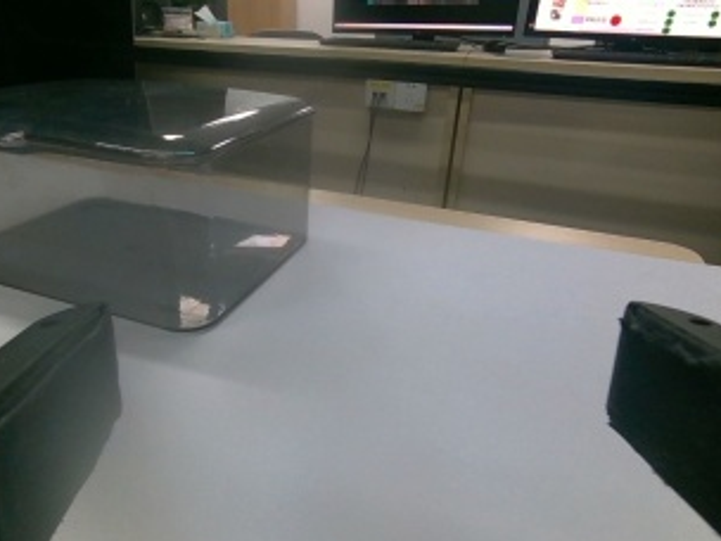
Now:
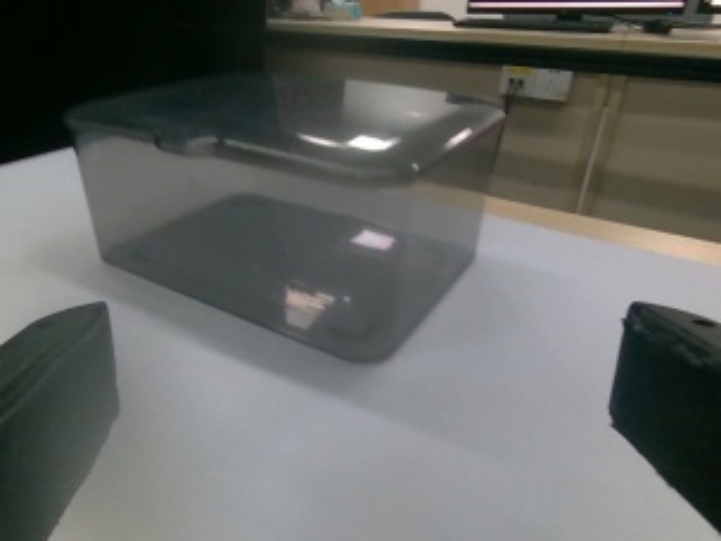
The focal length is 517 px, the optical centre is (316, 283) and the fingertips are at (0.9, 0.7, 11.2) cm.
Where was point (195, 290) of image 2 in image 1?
[33, 286]
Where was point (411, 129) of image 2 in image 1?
[218, 119]
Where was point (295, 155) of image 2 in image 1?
[102, 143]
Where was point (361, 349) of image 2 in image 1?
[187, 321]
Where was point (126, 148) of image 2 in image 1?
out of view
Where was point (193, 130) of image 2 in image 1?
[7, 125]
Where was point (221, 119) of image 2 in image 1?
[38, 116]
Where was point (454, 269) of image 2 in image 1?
[284, 249]
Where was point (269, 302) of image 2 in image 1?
[104, 289]
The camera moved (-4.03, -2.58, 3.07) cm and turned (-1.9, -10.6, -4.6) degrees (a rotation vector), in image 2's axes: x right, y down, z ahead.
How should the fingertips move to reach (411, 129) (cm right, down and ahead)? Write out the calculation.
Match in image 1: (218, 119)
Lens distortion: small
Without the rotation = (218, 119) rotated by (1.9, 10.6, 4.6) degrees = (328, 99)
Parallax in x = 328 - 411 = -83 px
Pixels from centre = 328 - 316 = 12 px
Depth = (focal length * move right - pixels from centre * move ahead) / parallax = (517 * (-4.03) - 12 * 3.07) / (-83) = (-2083.51 - 36.84) / (-83) = -2120.35 / (-83) = 25.5 cm
Right of the camera = (x - centre x) * depth / focal length = (411 - 316) * 25.5 / 517 = 4.7 cm
Down from the camera = (y - centre y) * depth / focal length = (129 - 283) * 25.5 / 517 = -7.6 cm
Offset = (right, down, depth) - fingertips = (4.7, -7.6, 25.5) - (0.9, 0.7, 11.2) = (3.8, -8.3, 14.3) cm
Would the fingertips close on that exact spot? no
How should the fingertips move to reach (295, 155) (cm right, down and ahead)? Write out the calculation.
Match in image 1: (102, 143)
Lens distortion: small
Without the rotation = (102, 143) rotated by (1.9, 10.6, 4.6) degrees = (217, 120)
Parallax in x = 217 - 295 = -78 px
Pixels from centre = 217 - 316 = -99 px
Depth = (focal length * move right - pixels from centre * move ahead) / parallax = (517 * (-4.03) - (-99) * 3.07) / (-78) = (-2083.51 - (-303.93)) / (-78) = -1779.58 / (-78) = 22.8 cm
Right of the camera = (x - centre x) * depth / focal length = (295 - 316) * 22.8 / 517 = -0.9 cm
Down from the camera = (y - centre y) * depth / focal length = (155 - 283) * 22.8 / 517 = -5.6 cm
Offset = (right, down, depth) - fingertips = (-0.9, -5.6, 22.8) - (0.9, 0.7, 11.2) = (-1.8, -6.3, 11.6) cm
Would the fingertips close on that exact spot? no
